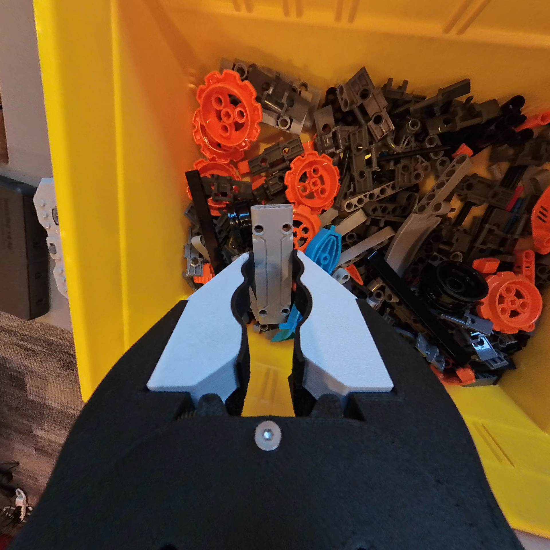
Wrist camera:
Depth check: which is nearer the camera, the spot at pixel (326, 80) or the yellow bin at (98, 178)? the yellow bin at (98, 178)
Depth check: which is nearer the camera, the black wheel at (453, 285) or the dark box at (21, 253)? the black wheel
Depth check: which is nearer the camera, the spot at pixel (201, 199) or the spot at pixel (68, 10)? the spot at pixel (68, 10)
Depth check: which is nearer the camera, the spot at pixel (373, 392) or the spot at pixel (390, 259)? the spot at pixel (373, 392)
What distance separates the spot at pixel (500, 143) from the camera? around 5.3 in
